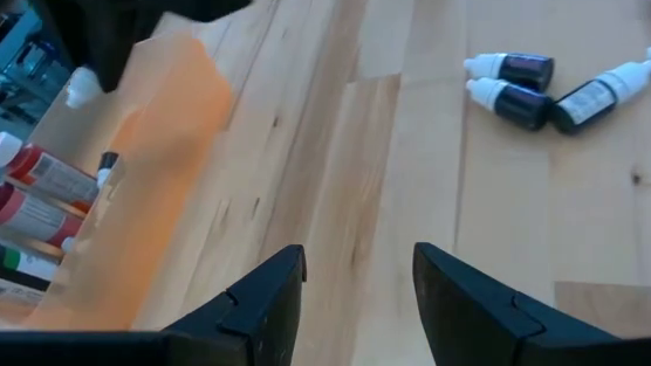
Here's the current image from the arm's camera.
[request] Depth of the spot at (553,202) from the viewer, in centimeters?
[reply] 17.8 cm
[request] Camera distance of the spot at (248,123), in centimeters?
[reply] 32.6 cm
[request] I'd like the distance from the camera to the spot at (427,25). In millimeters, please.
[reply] 284 mm
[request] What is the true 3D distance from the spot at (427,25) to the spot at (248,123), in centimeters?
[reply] 16.2 cm
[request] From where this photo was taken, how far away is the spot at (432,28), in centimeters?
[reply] 28.0 cm
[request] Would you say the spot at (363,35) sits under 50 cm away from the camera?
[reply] yes
